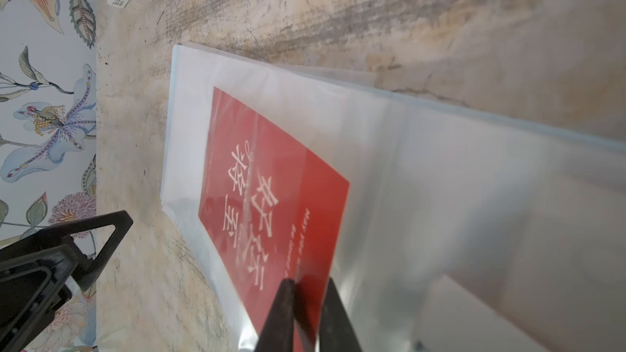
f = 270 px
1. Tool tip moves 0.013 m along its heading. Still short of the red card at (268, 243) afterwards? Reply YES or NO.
YES
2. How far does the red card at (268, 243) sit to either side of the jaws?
Around 0.7 in left.
